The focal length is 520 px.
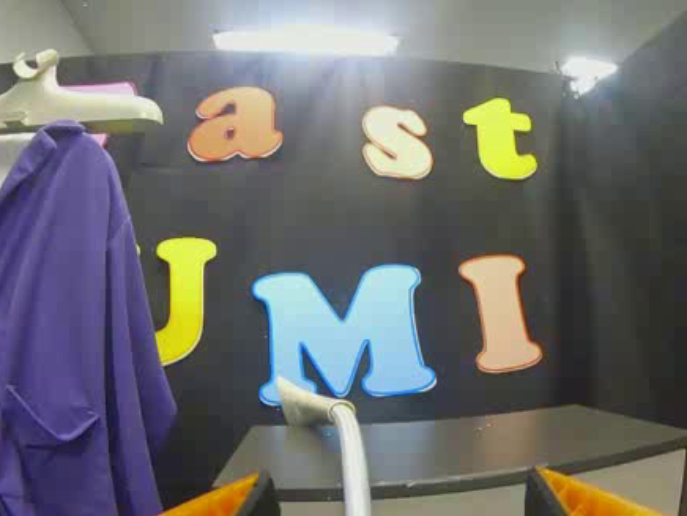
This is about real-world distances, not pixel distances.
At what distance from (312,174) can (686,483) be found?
1.018m

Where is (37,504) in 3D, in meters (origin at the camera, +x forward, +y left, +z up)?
(0.417, 0.334, -0.293)

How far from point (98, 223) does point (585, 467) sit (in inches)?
23.36

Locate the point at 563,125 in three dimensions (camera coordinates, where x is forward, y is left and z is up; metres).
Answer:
(1.291, -0.598, 0.423)

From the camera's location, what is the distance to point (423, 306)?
3.536 ft

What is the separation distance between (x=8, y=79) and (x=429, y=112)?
1.213 meters

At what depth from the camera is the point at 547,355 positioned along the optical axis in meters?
1.058

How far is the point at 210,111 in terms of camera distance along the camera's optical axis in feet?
4.052

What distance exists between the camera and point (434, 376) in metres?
1.021

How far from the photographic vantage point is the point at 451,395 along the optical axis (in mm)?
1008

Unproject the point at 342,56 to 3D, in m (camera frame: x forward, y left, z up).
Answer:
(1.363, 0.014, 0.654)

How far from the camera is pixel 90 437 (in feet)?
1.503

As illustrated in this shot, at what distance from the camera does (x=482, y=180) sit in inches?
48.08

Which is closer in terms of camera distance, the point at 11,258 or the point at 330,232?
the point at 11,258

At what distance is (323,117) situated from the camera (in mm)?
1260

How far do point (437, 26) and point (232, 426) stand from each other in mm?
2943

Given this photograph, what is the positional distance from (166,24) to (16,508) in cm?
323.0

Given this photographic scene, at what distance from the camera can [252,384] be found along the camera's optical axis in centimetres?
98.5

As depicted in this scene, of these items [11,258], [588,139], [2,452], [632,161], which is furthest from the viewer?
[588,139]

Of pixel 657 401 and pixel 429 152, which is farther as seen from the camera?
pixel 429 152

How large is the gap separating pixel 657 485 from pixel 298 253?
851 millimetres

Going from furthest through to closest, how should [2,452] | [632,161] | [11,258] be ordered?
[632,161], [11,258], [2,452]

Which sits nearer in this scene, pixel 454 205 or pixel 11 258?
pixel 11 258
